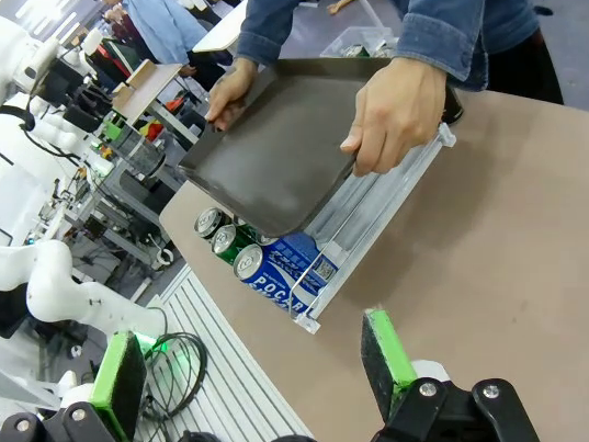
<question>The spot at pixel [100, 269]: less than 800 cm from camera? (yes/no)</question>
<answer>Yes.</answer>
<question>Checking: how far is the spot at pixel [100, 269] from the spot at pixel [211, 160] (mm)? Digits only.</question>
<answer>3061</answer>
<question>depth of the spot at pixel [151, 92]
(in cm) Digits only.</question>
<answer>233.2</answer>
